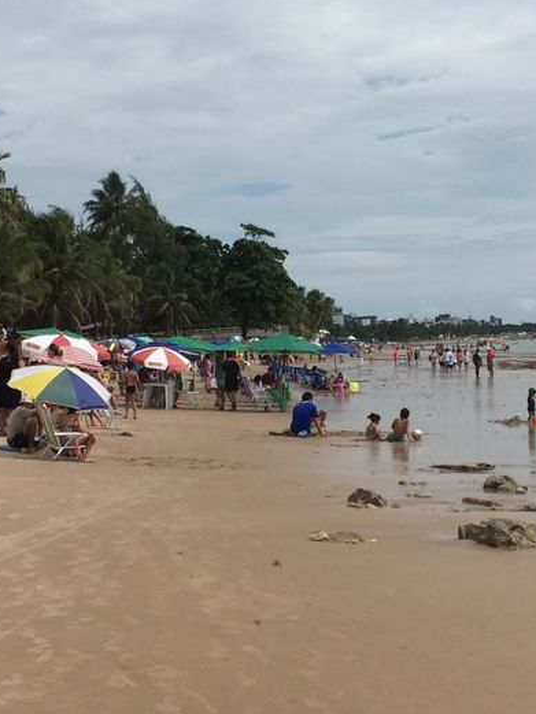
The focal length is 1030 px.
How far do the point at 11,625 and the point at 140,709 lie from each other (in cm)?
175

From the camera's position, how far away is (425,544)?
10.0 metres

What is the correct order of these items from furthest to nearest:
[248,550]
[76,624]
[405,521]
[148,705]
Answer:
[405,521]
[248,550]
[76,624]
[148,705]

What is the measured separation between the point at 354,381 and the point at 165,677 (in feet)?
162

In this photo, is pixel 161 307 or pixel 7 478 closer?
pixel 7 478

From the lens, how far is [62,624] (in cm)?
682

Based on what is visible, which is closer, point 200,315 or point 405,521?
point 405,521

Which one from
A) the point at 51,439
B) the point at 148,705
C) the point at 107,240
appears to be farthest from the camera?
the point at 107,240

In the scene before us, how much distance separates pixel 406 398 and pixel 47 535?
32.8 meters

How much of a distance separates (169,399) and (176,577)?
21.3 m

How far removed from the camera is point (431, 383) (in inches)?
2172

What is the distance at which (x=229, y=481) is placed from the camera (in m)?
15.1

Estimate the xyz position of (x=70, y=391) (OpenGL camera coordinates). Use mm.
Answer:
(-2981, -547, -15796)

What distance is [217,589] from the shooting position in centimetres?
803

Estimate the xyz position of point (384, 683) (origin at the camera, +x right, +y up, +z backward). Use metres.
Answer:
(0.67, -1.87, -5.79)

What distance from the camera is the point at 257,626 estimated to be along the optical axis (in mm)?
6944

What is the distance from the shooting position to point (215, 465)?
17178 mm

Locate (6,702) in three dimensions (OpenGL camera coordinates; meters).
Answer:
(-1.35, -1.79, -5.30)

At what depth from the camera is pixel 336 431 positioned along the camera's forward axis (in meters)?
25.3

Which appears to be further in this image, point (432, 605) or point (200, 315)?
point (200, 315)

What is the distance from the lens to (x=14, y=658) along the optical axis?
6.04 meters

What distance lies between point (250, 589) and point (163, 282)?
6642 cm

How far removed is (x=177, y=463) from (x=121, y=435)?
4485 millimetres
